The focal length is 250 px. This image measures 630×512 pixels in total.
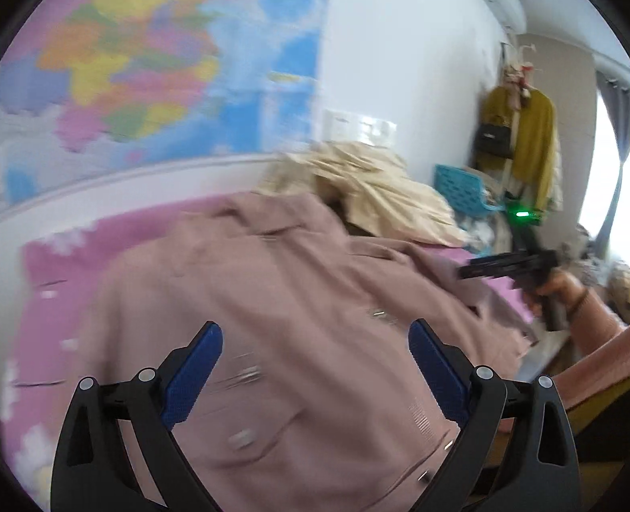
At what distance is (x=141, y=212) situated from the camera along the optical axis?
1.273 feet

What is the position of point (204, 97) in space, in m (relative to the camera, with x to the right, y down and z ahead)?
(-0.209, -0.299, 0.363)

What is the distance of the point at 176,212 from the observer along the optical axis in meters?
0.426

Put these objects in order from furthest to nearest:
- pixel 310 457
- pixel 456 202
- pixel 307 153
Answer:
pixel 456 202
pixel 307 153
pixel 310 457

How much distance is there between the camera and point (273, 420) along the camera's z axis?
171 mm

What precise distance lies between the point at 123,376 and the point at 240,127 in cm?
46.5

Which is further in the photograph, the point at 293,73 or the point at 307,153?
the point at 307,153

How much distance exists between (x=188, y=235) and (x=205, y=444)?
0.300 m

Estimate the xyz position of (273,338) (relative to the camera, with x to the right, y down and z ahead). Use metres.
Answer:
(-0.043, 0.087, 0.246)

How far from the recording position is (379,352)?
23.6 cm

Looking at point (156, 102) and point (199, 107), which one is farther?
point (199, 107)

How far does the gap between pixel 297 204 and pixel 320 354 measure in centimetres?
28.2

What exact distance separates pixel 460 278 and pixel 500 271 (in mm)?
67

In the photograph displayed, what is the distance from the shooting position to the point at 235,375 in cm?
20.6

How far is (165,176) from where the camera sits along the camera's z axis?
395mm

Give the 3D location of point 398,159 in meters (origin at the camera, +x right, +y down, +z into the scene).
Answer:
(0.236, -0.273, 0.639)

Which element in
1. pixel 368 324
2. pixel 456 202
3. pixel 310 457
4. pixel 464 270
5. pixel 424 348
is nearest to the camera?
pixel 424 348

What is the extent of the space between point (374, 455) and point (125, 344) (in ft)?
0.792

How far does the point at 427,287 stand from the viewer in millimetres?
309

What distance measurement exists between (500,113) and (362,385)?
4.327ft

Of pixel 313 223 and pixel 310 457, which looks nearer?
pixel 310 457

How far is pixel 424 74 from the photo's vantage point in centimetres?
61.9

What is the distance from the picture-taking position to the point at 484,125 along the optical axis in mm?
885
